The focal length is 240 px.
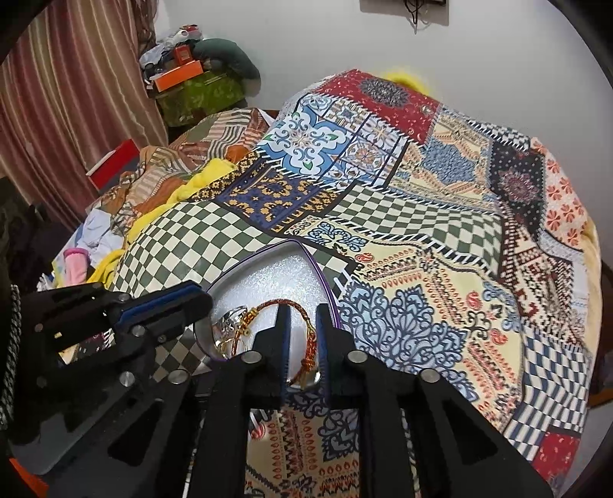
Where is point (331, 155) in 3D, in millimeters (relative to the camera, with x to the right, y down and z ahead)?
(50, -150, 340)

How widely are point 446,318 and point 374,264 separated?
75mm

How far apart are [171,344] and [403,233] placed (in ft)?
0.785

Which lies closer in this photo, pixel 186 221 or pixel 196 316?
pixel 196 316

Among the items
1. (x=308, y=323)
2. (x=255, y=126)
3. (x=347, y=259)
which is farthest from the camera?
(x=255, y=126)

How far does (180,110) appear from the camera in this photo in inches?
44.76

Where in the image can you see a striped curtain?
(57, 95)

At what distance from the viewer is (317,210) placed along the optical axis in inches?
10.26

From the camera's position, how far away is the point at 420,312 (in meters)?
0.158

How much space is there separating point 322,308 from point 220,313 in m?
0.083

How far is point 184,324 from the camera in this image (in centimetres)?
10.8

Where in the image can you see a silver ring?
(231,318)

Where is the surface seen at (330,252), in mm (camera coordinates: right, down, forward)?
(27, -1, 195)

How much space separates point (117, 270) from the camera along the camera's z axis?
0.751 ft

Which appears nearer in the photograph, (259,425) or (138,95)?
(259,425)

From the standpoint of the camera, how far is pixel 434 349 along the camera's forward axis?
0.141m

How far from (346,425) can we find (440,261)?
0.154 m

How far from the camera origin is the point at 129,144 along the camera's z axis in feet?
2.638

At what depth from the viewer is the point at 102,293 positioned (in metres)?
0.105
